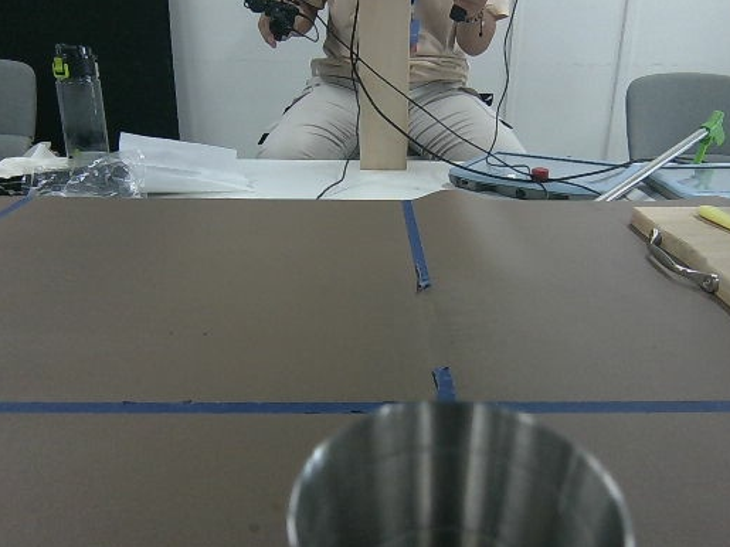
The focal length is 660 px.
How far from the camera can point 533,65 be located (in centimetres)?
252.1

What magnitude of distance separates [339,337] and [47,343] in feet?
0.580

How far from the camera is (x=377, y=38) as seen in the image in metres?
1.220

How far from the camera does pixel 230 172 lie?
3.870ft

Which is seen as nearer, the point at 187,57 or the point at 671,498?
the point at 671,498

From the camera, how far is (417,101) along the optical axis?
1632 mm

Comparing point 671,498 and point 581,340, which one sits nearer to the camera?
point 671,498

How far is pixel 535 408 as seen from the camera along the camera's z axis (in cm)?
33.8

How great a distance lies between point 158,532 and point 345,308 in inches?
8.64

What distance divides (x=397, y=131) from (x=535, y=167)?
0.983ft

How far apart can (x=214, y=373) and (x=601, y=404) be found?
211mm

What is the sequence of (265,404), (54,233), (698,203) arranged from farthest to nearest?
(698,203) > (54,233) > (265,404)

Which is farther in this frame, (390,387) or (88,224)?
(88,224)

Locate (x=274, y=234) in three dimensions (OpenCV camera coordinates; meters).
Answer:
(-0.082, -0.035, 0.601)

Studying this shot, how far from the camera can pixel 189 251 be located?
559mm

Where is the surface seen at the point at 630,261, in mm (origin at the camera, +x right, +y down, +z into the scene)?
(219, -10, 539)

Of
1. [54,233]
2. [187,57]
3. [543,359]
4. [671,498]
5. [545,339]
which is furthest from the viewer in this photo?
[187,57]

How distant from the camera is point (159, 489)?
28.2cm

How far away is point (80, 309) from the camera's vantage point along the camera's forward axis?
0.451 meters

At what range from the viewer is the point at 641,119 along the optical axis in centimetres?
198.0

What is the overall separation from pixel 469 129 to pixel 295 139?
0.401m

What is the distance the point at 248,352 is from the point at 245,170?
0.940 m

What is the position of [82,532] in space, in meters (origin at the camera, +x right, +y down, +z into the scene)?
(-0.110, 0.101, 0.260)
